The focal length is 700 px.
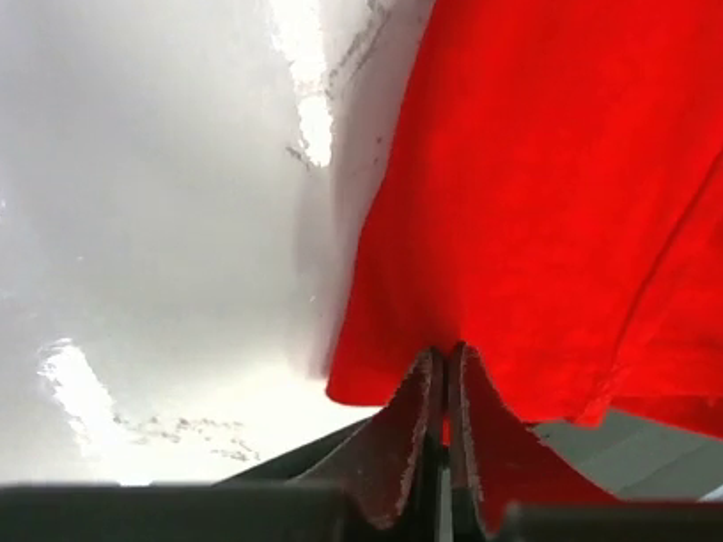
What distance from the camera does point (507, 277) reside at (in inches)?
6.62

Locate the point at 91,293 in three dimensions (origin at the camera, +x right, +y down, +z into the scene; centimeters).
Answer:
(-4.8, 0.4, 13.3)

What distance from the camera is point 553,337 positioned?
0.610ft

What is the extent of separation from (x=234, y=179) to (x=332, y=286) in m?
0.035

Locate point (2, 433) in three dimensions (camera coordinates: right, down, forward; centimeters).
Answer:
(-6.8, 3.1, 14.2)

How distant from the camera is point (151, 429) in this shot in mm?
156

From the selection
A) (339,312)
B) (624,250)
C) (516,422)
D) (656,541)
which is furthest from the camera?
(624,250)

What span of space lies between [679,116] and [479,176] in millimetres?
58

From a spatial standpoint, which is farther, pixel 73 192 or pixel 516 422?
pixel 73 192

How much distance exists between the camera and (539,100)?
5.72 inches

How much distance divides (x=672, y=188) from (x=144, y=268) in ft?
0.428

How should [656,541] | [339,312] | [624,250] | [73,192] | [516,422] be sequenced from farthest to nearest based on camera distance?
[624,250] → [339,312] → [73,192] → [516,422] → [656,541]

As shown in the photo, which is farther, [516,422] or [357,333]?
[357,333]

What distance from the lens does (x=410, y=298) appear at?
0.514 feet

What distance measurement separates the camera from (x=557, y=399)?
0.655ft

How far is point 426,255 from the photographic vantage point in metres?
0.152

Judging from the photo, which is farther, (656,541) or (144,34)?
(144,34)

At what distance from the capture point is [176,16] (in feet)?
0.368

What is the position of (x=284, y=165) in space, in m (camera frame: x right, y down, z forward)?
(-0.014, -0.020, 0.134)

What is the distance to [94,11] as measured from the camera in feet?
0.353

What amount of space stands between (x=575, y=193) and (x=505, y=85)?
0.037 metres

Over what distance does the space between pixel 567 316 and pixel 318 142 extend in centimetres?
8.9
